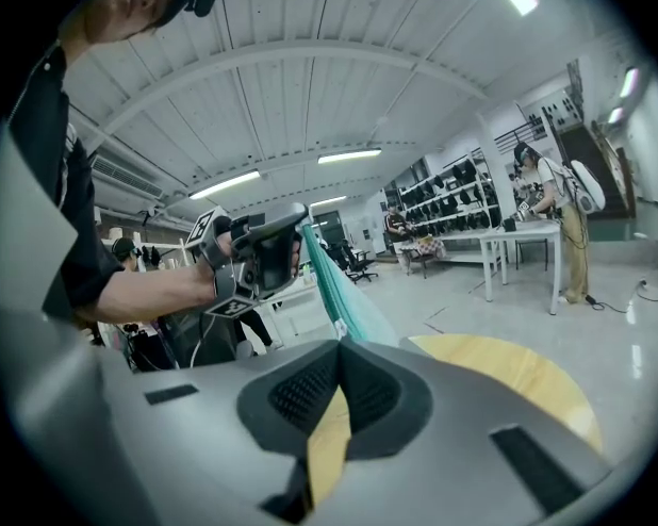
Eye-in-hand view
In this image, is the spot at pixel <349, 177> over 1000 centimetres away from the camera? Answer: No.
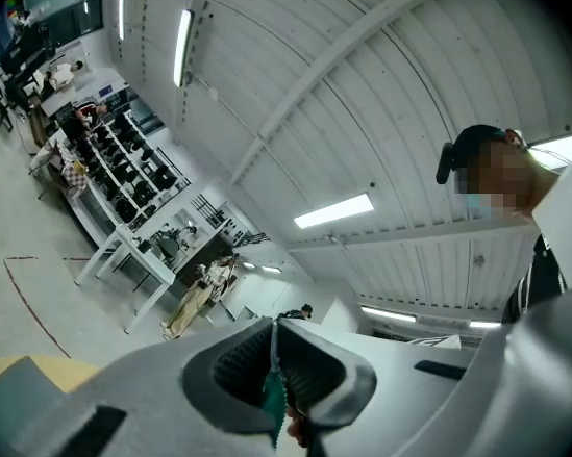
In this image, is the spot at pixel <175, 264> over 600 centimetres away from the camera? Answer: No.
